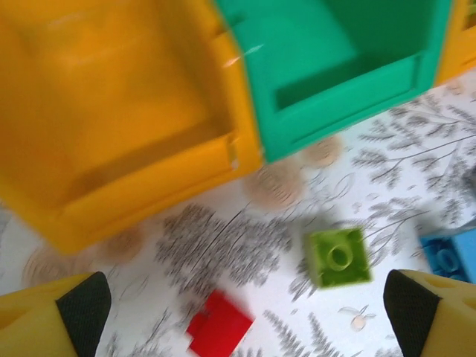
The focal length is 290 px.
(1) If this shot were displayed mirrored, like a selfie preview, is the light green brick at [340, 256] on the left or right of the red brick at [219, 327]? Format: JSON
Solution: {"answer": "left"}
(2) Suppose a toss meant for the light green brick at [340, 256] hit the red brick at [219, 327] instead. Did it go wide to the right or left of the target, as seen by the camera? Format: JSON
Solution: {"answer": "left"}
